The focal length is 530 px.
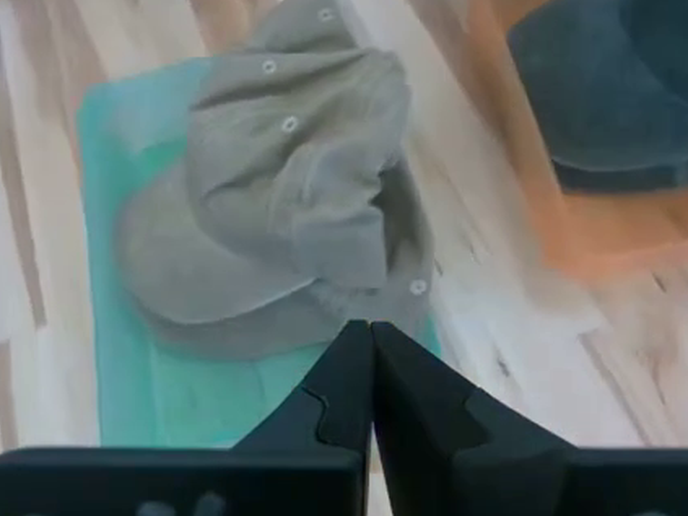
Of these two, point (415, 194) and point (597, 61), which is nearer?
point (415, 194)

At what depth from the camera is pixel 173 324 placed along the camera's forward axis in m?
0.333

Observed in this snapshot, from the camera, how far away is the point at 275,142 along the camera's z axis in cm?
26.3

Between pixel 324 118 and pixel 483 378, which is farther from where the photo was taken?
pixel 483 378

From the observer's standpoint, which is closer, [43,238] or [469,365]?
[469,365]

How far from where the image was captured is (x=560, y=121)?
35.0 cm

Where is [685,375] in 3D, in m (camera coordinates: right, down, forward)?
(0.209, 0.072, 0.333)

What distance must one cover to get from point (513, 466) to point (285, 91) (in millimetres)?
268

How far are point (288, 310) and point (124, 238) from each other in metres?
0.116

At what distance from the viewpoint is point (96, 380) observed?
13.84 inches

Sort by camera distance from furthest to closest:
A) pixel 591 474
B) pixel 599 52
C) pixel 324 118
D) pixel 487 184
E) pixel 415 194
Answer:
pixel 487 184 > pixel 599 52 > pixel 415 194 > pixel 324 118 > pixel 591 474

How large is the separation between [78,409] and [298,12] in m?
0.291

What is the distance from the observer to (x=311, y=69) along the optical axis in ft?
0.941

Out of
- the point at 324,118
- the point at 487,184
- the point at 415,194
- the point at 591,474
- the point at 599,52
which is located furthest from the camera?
the point at 487,184

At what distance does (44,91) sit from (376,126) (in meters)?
0.350

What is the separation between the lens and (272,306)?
316mm

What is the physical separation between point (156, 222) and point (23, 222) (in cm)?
16.0

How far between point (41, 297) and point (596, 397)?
0.382 metres

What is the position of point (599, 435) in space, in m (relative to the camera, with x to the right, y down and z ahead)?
(0.152, 0.106, 0.323)

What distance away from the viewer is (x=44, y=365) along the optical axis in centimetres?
35.7

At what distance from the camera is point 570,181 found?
0.373 meters

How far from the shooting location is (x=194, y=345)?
341 mm

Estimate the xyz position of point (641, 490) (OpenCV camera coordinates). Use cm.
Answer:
(2.0, 1.6, 3.7)
